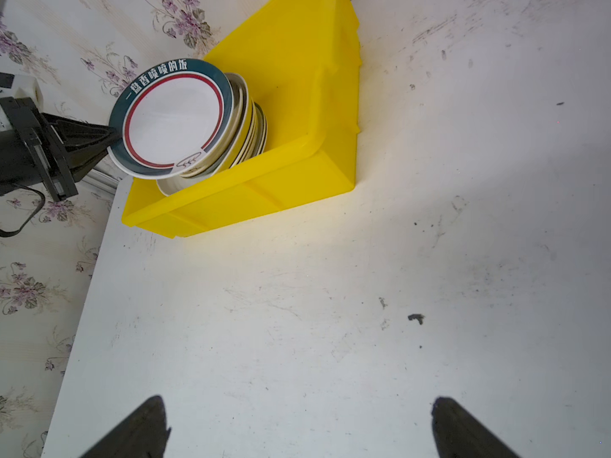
Sideways and up-down adjustment to point the claw at the yellow plastic bin near column 292, row 50? (Unit: inches) In the wrist camera view, aligning the jaws with the yellow plastic bin near column 292, row 50 takes a move of 0.0 inches to the left and 5.6 inches up.
Tell me the along-axis distance from the gripper's tips to the yellow plastic bin near column 292, row 50. (Unit: inches) The remaining forward travel before the fingers are even with the yellow plastic bin near column 292, row 50 is 16.1 inches.
Along the gripper's pointing direction, how far is the fingertip plane from the top plate near column 171, row 113? (Unit: inches) Looking down the gripper's axis, the fingertips are behind the top plate near column 171, row 113 by 14.2 inches.
The top plate near column 171, row 113 is on the left or the right of the end effector? Compared with the jaws, the top plate near column 171, row 113 is off to the left.
